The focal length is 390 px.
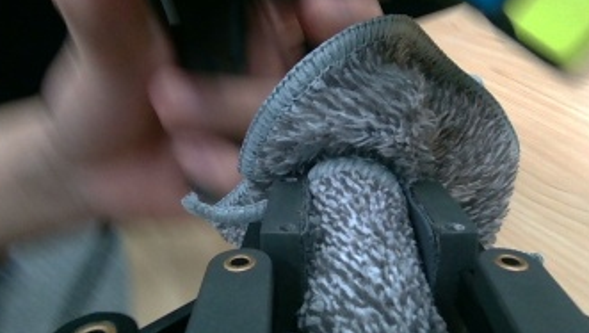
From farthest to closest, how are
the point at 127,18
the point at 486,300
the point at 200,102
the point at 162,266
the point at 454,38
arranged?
the point at 454,38
the point at 162,266
the point at 200,102
the point at 127,18
the point at 486,300

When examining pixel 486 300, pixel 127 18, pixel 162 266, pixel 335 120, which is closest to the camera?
pixel 486 300

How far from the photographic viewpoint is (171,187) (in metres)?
0.16

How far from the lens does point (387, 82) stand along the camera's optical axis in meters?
0.09

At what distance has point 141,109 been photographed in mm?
141

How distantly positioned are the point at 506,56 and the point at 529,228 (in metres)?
0.24

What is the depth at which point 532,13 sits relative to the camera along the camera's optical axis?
0.07m

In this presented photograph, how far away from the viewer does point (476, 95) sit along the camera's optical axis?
0.10 meters

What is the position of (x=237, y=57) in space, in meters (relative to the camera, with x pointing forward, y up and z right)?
(0.139, 0.038, -0.020)

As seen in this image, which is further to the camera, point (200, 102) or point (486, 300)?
point (200, 102)

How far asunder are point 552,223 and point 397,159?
6.64 inches

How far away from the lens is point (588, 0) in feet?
0.21

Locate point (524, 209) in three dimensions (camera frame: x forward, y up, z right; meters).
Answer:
(0.220, -0.025, 0.137)

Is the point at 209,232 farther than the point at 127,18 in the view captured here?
Yes

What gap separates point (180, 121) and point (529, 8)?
106 mm

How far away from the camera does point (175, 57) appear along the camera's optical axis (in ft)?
0.45

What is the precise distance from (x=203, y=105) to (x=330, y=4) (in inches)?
2.15

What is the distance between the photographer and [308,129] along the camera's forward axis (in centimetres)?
8.9

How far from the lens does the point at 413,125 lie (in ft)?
0.31

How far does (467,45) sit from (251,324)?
44.0 centimetres

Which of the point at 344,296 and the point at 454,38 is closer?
the point at 344,296

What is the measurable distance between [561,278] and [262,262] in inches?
7.13

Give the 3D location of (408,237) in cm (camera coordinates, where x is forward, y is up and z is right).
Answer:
(8.1, -1.5, 2.4)
